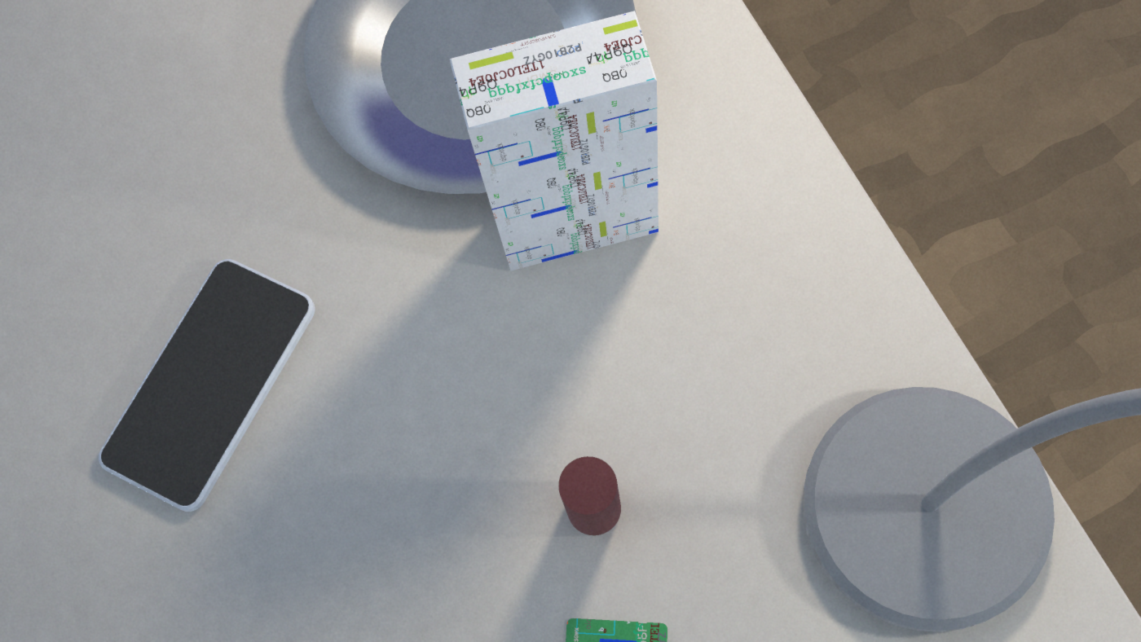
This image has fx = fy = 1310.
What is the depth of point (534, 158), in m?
0.646
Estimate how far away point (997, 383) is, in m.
1.504
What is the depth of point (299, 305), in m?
0.767
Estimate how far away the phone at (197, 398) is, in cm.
74.3
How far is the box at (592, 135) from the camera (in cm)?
63.7
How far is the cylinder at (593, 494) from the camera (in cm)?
65.5
